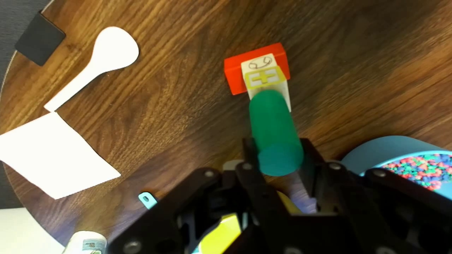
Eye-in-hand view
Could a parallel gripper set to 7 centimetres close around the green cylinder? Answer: yes
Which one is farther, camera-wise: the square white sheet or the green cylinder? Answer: Farther: the square white sheet
